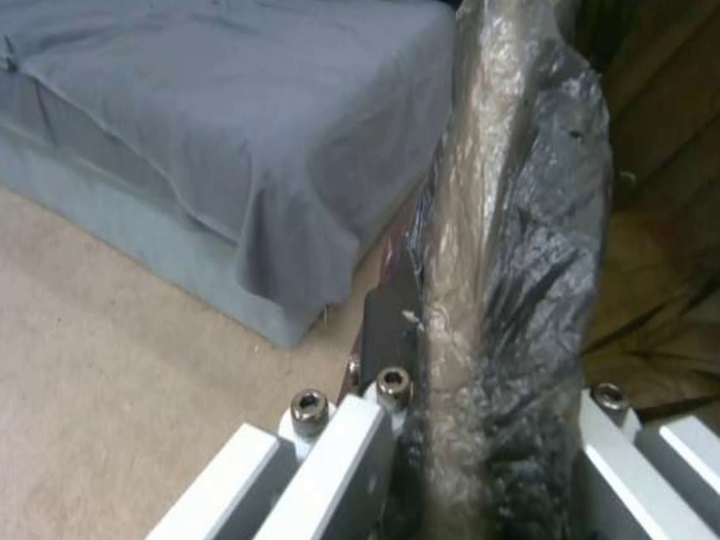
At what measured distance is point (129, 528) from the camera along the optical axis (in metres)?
0.52

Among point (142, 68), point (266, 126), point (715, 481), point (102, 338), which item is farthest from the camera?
point (102, 338)

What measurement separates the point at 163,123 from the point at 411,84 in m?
0.39

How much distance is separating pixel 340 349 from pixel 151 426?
0.29 m

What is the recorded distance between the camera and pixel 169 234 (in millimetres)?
706

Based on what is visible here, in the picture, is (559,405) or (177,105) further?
(177,105)

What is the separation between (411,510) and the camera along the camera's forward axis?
88mm

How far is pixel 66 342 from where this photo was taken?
0.72 meters

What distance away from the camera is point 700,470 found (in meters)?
0.07

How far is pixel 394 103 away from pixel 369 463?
0.62m

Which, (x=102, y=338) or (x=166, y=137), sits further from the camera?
(x=102, y=338)

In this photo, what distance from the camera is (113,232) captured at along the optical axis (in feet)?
2.74

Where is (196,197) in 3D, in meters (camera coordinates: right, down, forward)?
(-0.211, -0.071, 0.551)

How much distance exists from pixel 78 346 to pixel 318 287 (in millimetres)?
460

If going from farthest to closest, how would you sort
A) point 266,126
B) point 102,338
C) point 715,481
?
1. point 102,338
2. point 266,126
3. point 715,481

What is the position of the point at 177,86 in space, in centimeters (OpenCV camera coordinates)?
(-24.9, -19.0, 58.7)

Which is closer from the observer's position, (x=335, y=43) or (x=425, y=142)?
(x=335, y=43)

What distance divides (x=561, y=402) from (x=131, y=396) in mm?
698

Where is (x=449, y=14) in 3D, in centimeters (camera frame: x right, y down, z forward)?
(17.7, -37.1, 81.0)

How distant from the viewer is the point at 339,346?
26.99 inches

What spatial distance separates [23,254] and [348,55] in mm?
753

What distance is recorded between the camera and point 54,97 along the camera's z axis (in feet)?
2.17

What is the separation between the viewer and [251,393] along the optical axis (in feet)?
2.09
